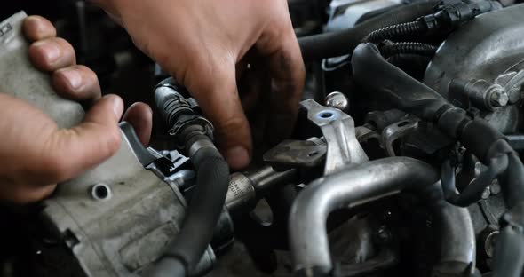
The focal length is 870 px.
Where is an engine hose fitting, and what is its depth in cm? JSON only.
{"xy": [180, 114], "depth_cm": 65.3}
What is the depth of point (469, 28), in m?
0.67
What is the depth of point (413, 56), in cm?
70.3
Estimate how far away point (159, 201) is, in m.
0.57
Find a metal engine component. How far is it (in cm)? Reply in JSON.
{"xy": [336, 136], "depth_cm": 59.2}
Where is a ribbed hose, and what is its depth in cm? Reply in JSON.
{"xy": [396, 32], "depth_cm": 69.8}
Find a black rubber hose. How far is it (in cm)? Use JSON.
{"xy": [394, 83], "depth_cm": 63.5}
